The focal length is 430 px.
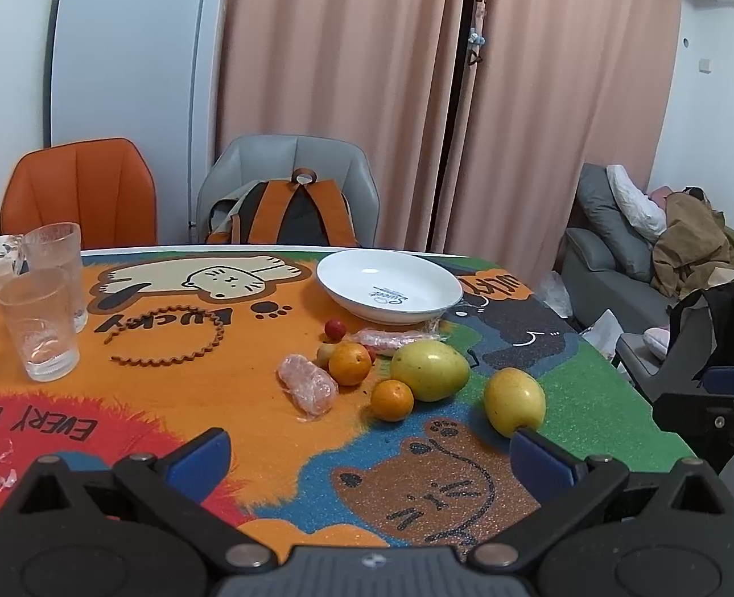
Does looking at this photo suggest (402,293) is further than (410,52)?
No

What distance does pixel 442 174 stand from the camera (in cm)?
189.8

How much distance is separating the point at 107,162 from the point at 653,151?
2.892m

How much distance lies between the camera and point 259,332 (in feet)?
1.636

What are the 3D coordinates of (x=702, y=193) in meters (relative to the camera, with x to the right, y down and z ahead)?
(2.091, -0.705, 1.978)

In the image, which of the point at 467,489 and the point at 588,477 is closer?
the point at 588,477

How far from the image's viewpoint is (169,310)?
0.515 metres

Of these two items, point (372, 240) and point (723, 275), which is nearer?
point (372, 240)

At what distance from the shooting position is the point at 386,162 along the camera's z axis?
182.0 centimetres

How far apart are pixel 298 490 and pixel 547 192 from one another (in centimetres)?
215.7

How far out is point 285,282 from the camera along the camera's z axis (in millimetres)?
629

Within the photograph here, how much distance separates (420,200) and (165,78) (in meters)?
1.226

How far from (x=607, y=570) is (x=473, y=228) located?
208.5 cm

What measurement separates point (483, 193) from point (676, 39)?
184.4 centimetres

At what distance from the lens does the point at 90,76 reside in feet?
3.109

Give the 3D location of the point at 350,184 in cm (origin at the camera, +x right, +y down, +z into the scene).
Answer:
(-4.3, -30.2, 109.1)

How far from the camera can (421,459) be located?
351 mm

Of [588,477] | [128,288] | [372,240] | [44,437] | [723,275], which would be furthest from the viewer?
[723,275]

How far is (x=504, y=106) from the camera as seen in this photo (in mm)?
1767

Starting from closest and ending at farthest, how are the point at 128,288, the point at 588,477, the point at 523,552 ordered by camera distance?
the point at 523,552 → the point at 588,477 → the point at 128,288

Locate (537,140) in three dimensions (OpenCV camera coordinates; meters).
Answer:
(0.849, -0.805, 1.900)

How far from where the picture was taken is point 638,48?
1.757m

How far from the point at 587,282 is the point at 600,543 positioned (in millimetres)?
2276
